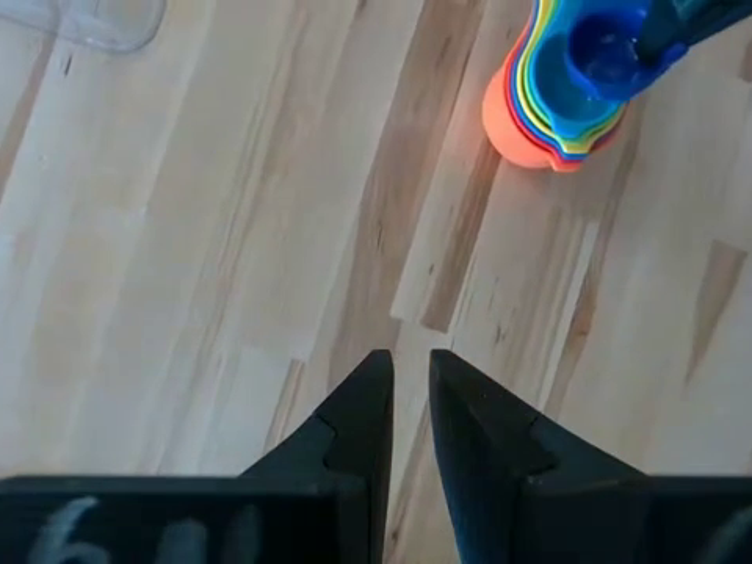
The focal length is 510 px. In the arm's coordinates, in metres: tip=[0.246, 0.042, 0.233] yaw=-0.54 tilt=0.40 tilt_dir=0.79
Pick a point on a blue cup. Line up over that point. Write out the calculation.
Blue cup: at (602, 38)
Where the gripper would land: (350, 328)
Offset right in the picture ≈ 0.141 m
Offset up in the picture ≈ 0.171 m
Picture right, in the arm's axes = (cos(yaw), sin(yaw)) = (cos(-0.54), sin(-0.54)) = (0.858, -0.514)
Picture up, in the arm's axes = (-sin(yaw), cos(yaw)) = (0.514, 0.858)
Move = offset right × picture right + offset up × picture up = 0.141 × (0.858, -0.514) + 0.171 × (0.514, 0.858) = (0.209, 0.074) m
New position = tip + move = (0.246, 0.042) + (0.209, 0.074) = (0.455, 0.116) m
Distance to move = √(0.209² + 0.074²) = 0.222 m
Lined up to begin with (within 0.02 m)? 0.222 ≥ 0.02, so no
